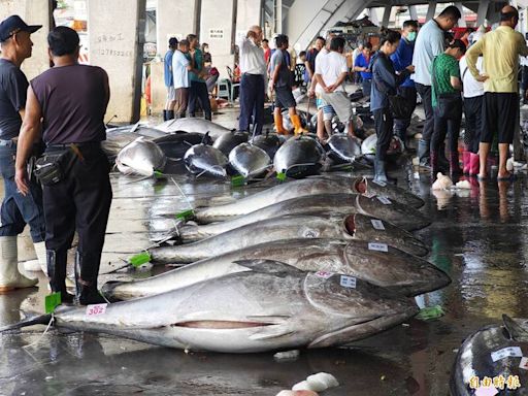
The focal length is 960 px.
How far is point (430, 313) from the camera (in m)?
6.070
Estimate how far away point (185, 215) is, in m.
9.172
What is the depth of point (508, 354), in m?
3.945
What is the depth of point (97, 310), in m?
5.719
